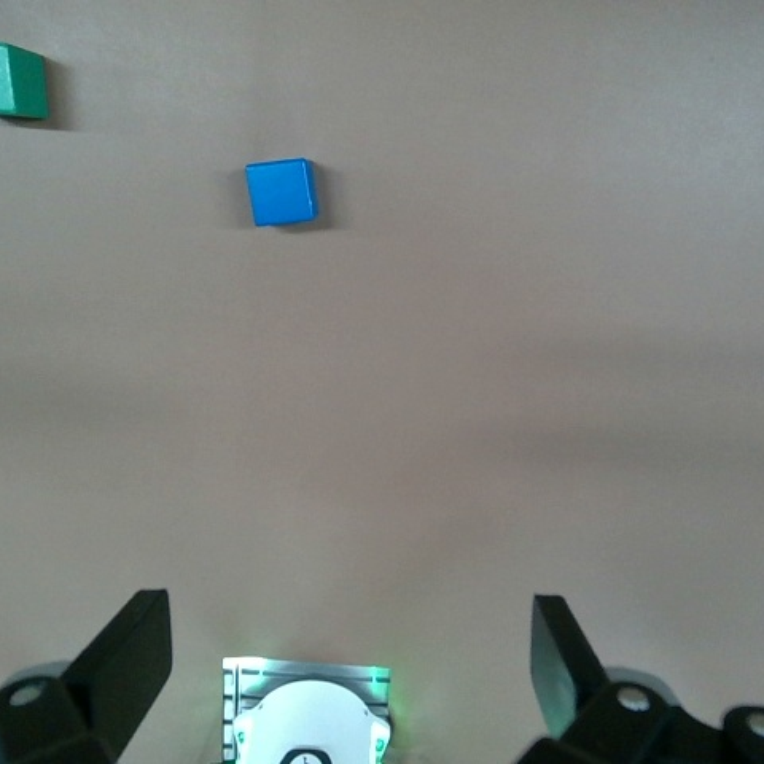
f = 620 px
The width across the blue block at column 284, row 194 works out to 0.05 metres.
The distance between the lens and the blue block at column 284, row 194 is 0.50 metres.
